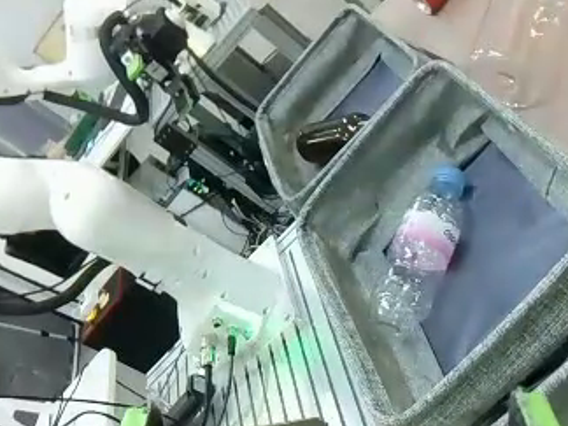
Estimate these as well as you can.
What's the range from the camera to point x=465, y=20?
78.5 centimeters
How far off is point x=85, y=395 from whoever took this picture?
111.3 centimeters
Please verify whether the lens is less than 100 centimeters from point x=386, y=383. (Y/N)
Y
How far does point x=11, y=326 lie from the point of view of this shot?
378.5 centimeters
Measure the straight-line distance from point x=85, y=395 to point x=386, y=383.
81.4 centimeters
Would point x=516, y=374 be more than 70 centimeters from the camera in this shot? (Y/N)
N
